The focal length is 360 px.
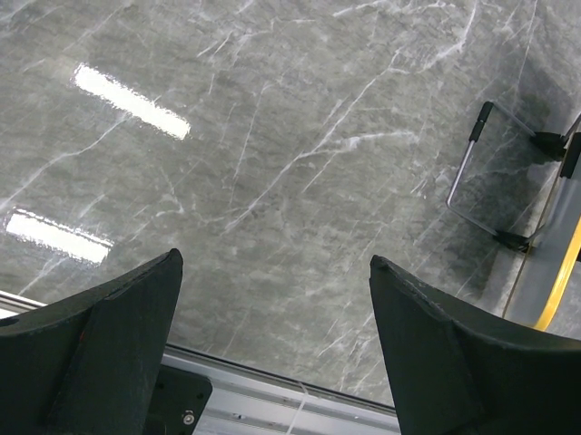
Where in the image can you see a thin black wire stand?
(479, 122)

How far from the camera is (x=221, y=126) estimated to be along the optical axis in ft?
1.091

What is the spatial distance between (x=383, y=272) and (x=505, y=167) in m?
0.450

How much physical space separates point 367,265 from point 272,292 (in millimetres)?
117

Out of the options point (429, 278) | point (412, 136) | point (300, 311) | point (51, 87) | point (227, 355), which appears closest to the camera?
point (51, 87)

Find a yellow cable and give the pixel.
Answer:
(563, 282)

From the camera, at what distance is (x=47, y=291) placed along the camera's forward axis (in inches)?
11.57

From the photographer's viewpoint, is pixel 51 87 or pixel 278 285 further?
pixel 278 285

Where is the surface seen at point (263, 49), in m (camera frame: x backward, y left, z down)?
(-0.339, 0.024, -0.164)

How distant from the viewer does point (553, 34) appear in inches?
19.30

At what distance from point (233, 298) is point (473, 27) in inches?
17.05

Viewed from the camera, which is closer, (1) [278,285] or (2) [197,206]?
(2) [197,206]

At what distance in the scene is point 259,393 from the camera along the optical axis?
37.4 centimetres

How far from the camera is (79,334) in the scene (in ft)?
0.258

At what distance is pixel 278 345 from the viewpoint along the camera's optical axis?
37.9 cm

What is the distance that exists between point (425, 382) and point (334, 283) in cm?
31.2

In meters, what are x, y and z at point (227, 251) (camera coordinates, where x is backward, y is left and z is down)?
(-0.348, 0.060, 0.031)

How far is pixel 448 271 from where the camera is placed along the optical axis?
0.461 meters

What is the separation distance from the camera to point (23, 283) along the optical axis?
287 mm
